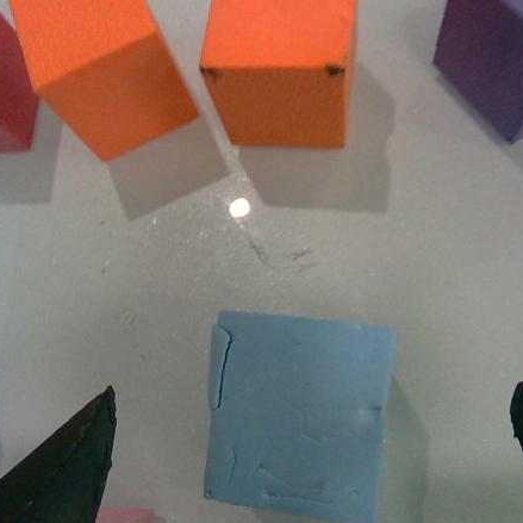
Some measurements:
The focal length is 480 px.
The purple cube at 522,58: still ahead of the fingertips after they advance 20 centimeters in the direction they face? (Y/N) N.
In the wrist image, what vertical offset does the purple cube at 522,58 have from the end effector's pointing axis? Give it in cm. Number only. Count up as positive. 6
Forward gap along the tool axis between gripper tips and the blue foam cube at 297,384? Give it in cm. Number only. 4
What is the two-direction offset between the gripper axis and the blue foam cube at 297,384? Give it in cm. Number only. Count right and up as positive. (1, -3)
